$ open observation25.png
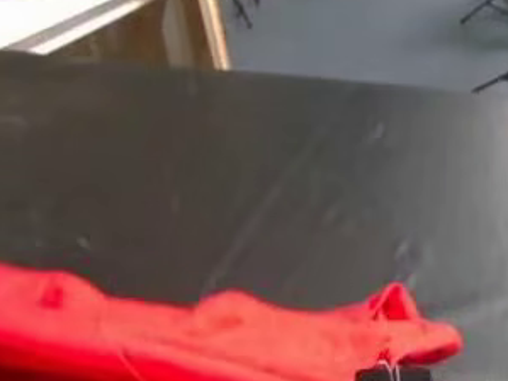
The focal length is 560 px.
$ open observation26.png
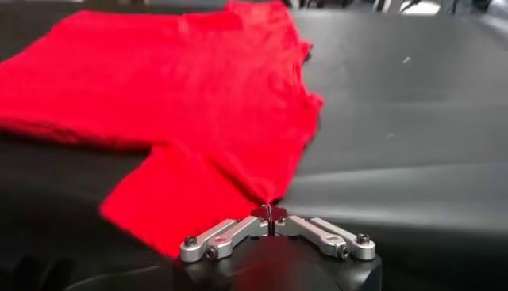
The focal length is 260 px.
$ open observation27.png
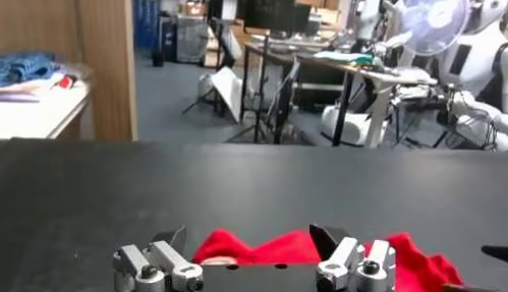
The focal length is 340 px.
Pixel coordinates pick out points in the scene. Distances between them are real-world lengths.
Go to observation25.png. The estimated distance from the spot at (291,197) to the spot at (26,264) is 18.9 centimeters.
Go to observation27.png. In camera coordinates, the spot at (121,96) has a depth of 100.7 centimeters.
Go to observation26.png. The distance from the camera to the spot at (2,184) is 25.5 centimeters.
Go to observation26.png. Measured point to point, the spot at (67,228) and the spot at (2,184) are 9.1 centimeters apart.
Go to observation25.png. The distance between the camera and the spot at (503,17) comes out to 312.6 centimeters.
